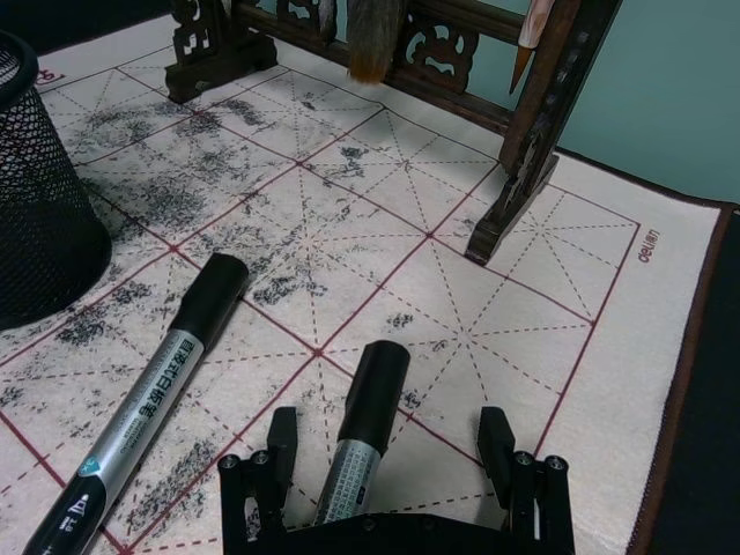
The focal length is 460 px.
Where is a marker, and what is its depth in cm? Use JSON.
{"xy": [65, 532], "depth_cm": 14.0}
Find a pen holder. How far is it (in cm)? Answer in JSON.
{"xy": [54, 242], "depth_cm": 19.4}
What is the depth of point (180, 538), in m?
0.154
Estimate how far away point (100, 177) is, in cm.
27.1
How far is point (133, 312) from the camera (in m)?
0.211
